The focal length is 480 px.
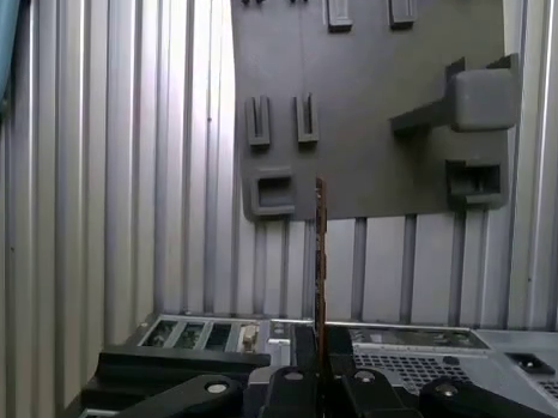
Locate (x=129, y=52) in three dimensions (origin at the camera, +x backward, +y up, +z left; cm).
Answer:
(-36.1, 12.1, 11.5)

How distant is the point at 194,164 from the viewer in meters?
0.368

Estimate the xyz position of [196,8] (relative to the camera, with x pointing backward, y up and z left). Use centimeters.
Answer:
(-35.8, 15.3, 6.3)

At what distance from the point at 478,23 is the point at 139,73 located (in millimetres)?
262

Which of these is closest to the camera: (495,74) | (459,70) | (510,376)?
(495,74)

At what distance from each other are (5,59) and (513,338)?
0.433m

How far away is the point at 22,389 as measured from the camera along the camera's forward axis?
0.384m

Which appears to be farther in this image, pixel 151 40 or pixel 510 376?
pixel 151 40

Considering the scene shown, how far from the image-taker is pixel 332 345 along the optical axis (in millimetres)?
145

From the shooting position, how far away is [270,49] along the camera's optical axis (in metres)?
0.354

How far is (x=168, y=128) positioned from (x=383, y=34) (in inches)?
7.07

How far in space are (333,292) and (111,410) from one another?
7.81 inches

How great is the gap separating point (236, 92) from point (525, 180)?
23.6 cm

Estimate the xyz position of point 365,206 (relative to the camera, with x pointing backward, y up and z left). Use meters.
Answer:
(-0.367, 0.002, -0.067)

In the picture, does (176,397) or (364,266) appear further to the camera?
(364,266)

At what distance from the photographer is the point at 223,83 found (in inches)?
14.30

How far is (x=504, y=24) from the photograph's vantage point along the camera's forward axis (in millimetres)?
360

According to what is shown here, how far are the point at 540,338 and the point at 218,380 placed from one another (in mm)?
344

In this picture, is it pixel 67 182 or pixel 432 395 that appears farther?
pixel 67 182

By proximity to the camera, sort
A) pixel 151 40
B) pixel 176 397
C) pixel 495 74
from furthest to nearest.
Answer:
pixel 151 40
pixel 495 74
pixel 176 397

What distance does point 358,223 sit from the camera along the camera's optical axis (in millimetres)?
375

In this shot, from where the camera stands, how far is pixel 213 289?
0.377m

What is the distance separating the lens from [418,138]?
360mm
